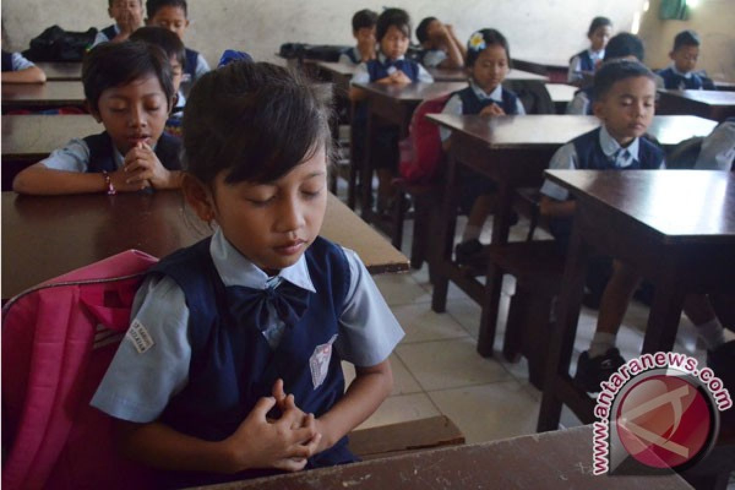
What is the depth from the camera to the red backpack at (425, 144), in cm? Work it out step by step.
Edge pixels: (428, 99), (416, 184)
Physical span across the view ≈ 36.4 cm
Apparent span = √((428 − 416)² + (184 − 99)²) = 86 px
Focal length ≈ 690 px
Depth = focal length × physical span ÷ apparent span = 690 × 36.4 ÷ 86 = 292.0 cm
